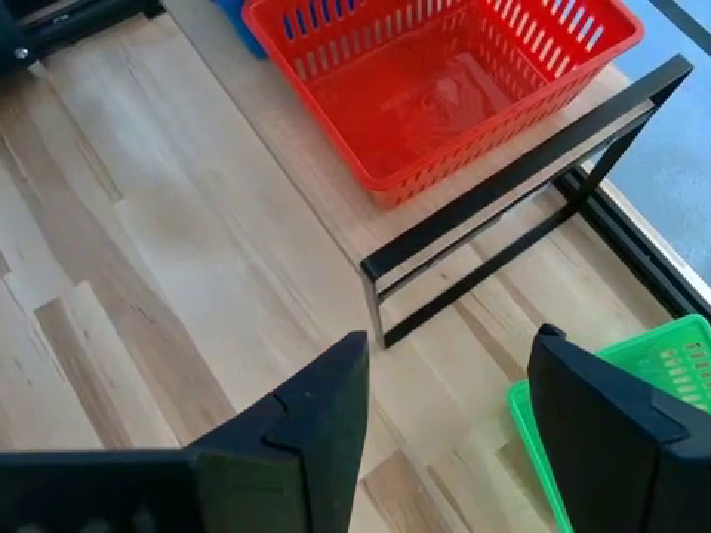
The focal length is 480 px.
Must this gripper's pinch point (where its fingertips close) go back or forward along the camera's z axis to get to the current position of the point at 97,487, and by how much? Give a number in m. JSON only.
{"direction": "back", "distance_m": 0.070}

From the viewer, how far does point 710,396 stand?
316mm

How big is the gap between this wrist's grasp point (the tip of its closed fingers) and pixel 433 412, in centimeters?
26.8

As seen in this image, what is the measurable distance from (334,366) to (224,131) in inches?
15.99

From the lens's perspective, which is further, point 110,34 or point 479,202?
point 110,34

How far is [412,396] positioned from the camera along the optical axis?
36.2cm

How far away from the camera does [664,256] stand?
1.202 ft

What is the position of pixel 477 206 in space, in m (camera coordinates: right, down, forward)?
(0.056, -0.027, 0.213)

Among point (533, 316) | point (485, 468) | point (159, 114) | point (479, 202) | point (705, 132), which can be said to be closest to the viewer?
point (479, 202)

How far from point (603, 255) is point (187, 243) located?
0.350 m

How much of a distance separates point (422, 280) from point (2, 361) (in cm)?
32.6

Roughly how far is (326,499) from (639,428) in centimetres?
4.5

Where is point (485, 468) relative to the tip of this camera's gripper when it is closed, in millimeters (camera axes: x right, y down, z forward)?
(73, 129, 235)

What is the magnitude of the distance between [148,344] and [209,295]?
2.25 inches

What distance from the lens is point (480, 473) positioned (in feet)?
1.118

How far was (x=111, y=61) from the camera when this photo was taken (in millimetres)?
479

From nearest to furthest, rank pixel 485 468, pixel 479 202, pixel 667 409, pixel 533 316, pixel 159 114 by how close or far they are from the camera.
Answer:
pixel 667 409 → pixel 479 202 → pixel 485 468 → pixel 533 316 → pixel 159 114

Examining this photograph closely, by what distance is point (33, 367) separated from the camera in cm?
38.5

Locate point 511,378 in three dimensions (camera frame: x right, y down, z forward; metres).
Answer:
(0.122, 0.087, 0.362)

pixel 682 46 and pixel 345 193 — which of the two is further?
pixel 682 46

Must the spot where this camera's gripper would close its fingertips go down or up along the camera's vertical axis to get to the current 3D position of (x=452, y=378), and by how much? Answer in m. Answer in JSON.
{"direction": "down", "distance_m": 0.067}

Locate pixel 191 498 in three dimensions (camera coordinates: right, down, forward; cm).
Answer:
(-1.2, 1.7, 3.6)

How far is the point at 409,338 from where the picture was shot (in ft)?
1.237

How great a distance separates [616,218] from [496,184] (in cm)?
22.5

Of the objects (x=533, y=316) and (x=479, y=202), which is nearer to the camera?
(x=479, y=202)

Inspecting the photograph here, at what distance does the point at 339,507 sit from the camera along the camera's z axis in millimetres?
77

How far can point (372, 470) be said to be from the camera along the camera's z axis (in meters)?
0.346
